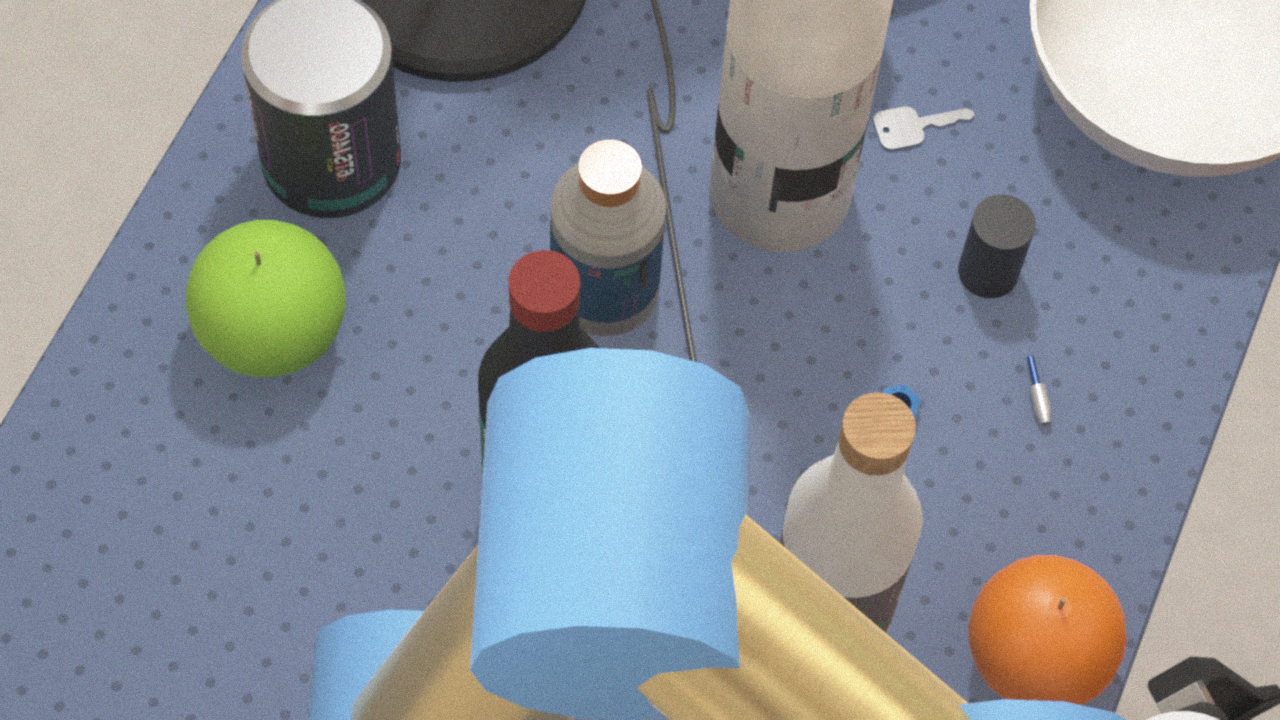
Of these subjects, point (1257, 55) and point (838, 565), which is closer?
point (838, 565)

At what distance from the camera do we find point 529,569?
0.851 meters

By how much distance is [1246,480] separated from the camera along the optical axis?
2.336 m

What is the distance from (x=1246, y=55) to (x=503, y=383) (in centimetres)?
67.0

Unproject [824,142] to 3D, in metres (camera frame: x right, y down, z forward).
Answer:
(0.090, -0.107, 1.269)

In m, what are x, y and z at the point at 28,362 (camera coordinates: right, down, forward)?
(-0.554, 0.002, 2.348)

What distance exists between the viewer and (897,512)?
111.3 cm

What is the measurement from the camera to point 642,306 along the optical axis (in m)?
1.323

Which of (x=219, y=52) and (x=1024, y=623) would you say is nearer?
(x=1024, y=623)

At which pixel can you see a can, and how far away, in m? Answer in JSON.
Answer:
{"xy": [323, 105], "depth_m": 1.266}

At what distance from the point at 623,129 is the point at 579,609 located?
59.4cm

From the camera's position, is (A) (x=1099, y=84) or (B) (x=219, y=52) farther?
(B) (x=219, y=52)

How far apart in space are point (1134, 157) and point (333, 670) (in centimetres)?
50.7

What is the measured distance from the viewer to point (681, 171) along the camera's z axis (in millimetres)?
1383

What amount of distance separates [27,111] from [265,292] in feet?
4.223

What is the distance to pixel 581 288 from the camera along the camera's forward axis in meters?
1.297

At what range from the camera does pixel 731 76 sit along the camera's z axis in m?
1.255

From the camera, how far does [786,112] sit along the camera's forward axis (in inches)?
48.93
